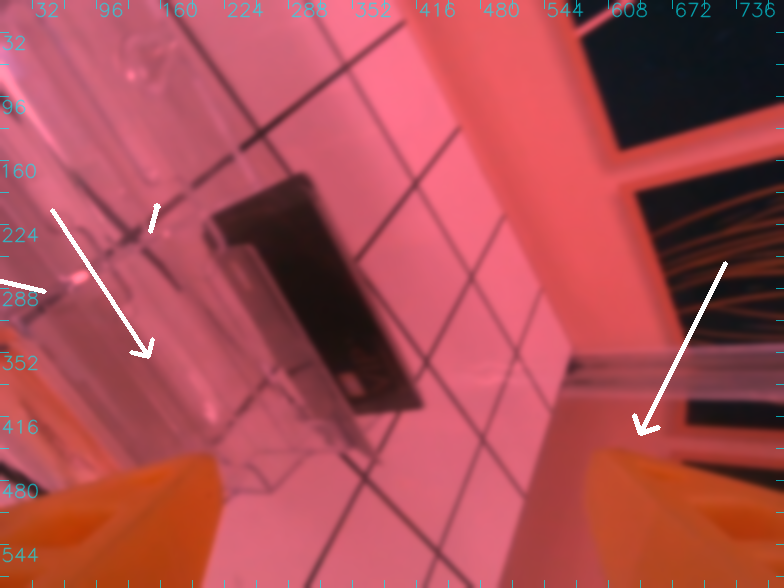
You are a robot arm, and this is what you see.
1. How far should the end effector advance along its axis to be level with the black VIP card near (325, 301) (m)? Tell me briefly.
Around 0.082 m forward.
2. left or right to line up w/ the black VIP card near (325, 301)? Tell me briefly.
Going by the photo, left.
